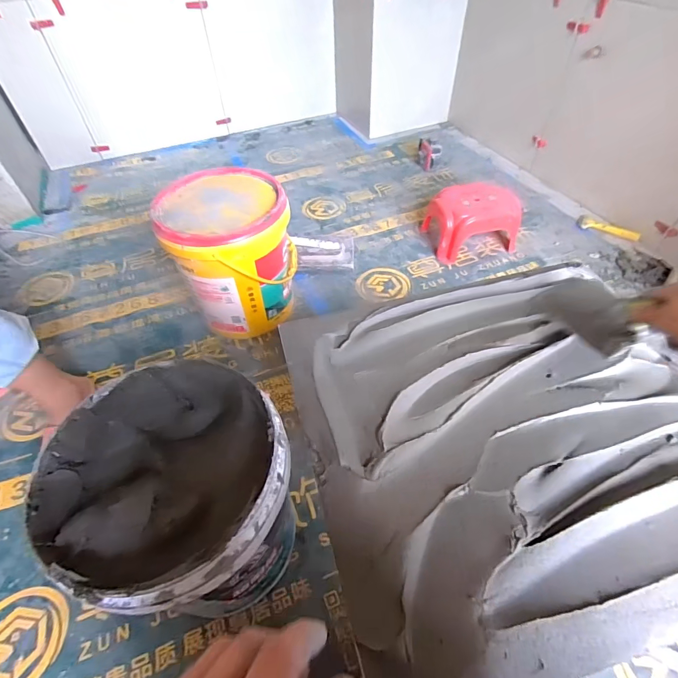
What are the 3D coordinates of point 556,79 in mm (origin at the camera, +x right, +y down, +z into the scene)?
(769, -919, 1407)

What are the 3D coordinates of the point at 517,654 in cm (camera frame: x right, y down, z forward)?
(16.5, 29.1, 36.7)

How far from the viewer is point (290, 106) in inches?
80.13

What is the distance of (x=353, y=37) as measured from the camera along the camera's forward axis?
173.6 centimetres

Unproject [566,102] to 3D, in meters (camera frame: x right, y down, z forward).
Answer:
(0.807, -0.839, 1.406)

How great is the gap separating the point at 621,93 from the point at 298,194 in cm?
111.6

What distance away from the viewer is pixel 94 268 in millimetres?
1352

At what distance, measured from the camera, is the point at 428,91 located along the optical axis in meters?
1.854

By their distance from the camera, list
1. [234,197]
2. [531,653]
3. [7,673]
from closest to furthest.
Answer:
[531,653] → [7,673] → [234,197]

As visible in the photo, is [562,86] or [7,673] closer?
[7,673]

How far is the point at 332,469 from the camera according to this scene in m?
0.489

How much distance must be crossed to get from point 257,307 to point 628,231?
127.8cm

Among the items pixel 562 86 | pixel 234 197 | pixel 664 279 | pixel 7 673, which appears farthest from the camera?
pixel 562 86

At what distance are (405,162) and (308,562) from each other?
1592 mm

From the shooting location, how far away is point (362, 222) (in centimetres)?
147.3

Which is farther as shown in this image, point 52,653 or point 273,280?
point 273,280

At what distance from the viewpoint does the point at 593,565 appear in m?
0.413

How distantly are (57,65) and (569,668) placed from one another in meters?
2.332

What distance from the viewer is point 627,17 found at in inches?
45.41

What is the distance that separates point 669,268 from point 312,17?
71.23 inches

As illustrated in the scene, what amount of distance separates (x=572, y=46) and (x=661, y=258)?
29.87 inches

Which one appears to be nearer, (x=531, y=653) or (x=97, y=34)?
(x=531, y=653)

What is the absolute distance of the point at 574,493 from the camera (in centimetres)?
46.1
